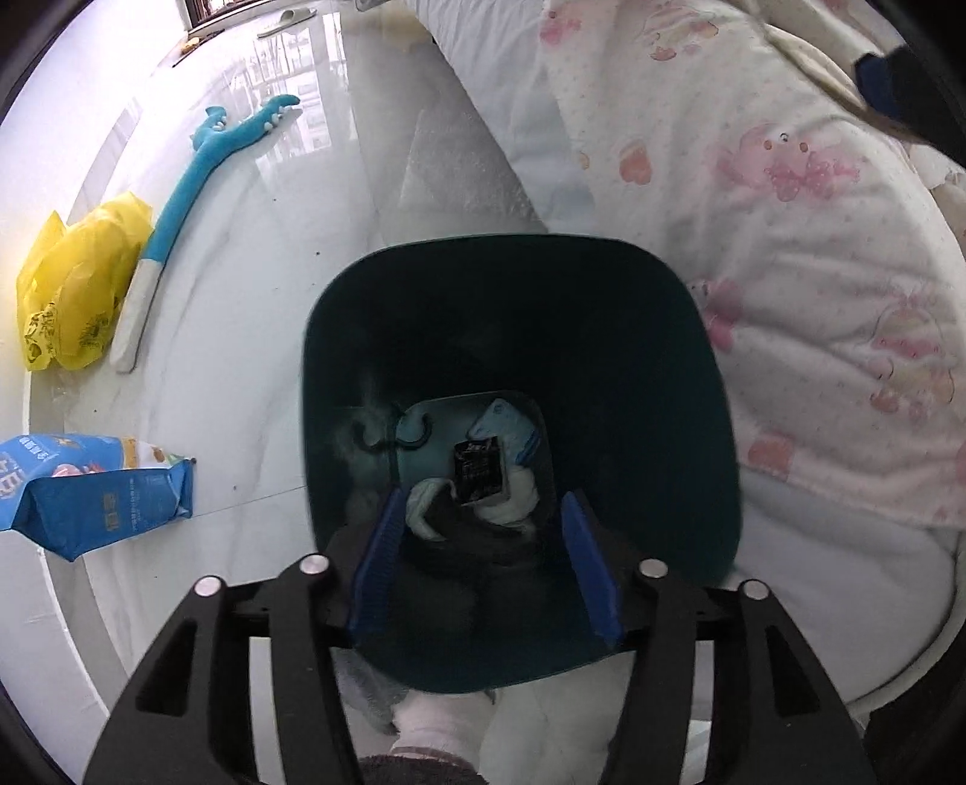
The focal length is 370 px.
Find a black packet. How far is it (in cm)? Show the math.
Location: (478, 469)
Endpoints: (473, 440), (481, 500)
Size in the image = sqrt((481 - 473)^2 + (500 - 440)^2) = 61 px
True size ≈ 6.7 cm
Depth = focal length * true size / size in the image = 370 * 6.7 / 61 = 40.6 cm
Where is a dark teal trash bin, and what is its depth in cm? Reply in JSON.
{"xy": [639, 362], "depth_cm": 25.6}
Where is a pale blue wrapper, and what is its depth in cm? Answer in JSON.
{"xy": [503, 422], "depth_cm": 42.2}
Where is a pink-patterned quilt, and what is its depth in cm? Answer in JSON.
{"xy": [755, 241], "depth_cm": 12.9}
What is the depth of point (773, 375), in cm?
14.3
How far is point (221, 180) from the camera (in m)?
0.474
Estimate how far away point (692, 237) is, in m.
0.164
